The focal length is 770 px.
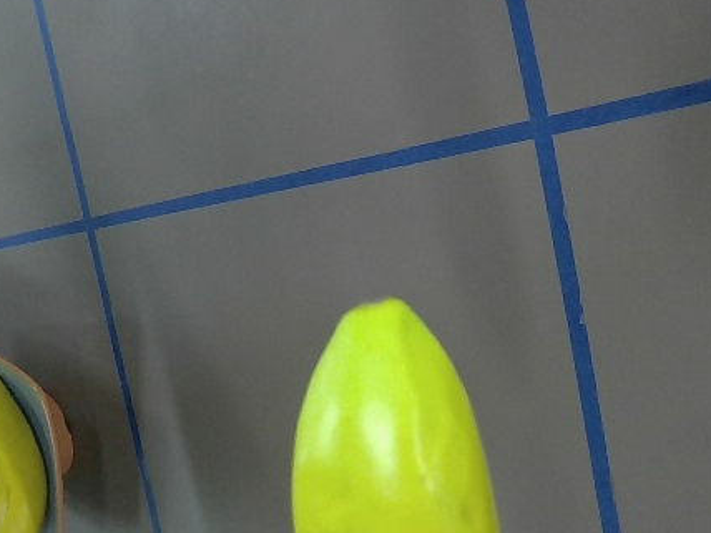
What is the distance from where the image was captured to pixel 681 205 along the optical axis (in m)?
0.366

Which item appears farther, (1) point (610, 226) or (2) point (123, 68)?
(2) point (123, 68)

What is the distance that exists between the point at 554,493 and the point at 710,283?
0.151m

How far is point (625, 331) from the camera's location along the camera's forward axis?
0.395 metres

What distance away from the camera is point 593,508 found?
0.426m

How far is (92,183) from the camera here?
62.5 centimetres

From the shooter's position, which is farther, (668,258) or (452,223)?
(452,223)

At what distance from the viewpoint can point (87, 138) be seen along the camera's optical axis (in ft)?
2.021

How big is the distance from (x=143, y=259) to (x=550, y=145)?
345 mm

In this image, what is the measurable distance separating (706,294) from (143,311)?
42.2cm

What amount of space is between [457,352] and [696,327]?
13.5cm

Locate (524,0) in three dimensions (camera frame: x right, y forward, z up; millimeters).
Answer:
(86, 389, 136)

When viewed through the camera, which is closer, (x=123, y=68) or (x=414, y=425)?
(x=414, y=425)

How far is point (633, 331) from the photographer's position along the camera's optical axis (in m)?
0.392

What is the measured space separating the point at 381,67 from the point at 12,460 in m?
0.466

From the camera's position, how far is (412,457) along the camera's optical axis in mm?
130

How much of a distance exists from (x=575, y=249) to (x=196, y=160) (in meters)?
0.281

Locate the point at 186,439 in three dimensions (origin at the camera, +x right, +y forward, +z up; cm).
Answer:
(-13.5, 62.0, -13.9)

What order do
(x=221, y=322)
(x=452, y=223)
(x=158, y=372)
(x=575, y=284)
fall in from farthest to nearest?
(x=158, y=372) > (x=221, y=322) > (x=452, y=223) > (x=575, y=284)

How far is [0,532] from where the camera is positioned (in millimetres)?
638

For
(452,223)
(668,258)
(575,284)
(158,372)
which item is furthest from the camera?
(158,372)

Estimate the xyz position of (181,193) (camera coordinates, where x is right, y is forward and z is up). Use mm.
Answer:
(-128, 565, 54)

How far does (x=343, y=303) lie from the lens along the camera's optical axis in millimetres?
498
